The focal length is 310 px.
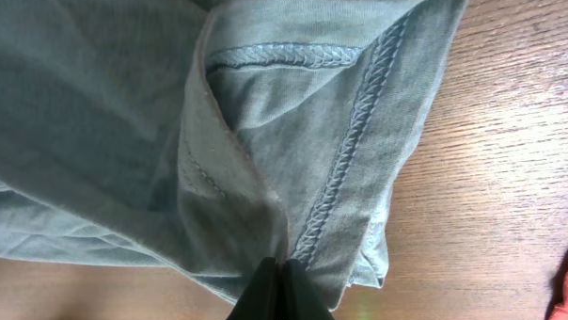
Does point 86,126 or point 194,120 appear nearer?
point 194,120

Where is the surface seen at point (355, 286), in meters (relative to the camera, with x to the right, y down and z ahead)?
(0.052, 0.092, 0.221)

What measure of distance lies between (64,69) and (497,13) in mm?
182

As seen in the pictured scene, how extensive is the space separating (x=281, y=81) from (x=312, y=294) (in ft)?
0.281

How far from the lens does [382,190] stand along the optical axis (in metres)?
0.140

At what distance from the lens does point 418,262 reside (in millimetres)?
193

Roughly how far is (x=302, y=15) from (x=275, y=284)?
0.091 meters

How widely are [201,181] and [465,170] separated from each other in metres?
0.127

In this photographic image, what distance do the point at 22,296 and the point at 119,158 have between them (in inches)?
13.65

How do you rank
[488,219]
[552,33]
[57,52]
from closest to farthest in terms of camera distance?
[552,33], [57,52], [488,219]

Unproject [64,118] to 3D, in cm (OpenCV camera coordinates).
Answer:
(-11.5, -2.2, 15.7)

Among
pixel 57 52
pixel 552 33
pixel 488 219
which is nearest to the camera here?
pixel 552 33

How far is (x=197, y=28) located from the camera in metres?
0.123

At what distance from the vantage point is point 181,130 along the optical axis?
145 mm

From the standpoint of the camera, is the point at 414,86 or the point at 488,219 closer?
the point at 414,86

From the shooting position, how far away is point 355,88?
12.4cm

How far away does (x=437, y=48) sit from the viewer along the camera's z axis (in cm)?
11.0

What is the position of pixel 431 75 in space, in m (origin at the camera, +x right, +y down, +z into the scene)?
(0.055, -0.031, 0.114)

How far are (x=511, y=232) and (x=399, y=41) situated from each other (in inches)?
4.98

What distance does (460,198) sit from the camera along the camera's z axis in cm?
15.7

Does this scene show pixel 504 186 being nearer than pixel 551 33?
No

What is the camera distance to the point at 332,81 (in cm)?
12.6

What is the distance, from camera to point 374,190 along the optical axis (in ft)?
0.460
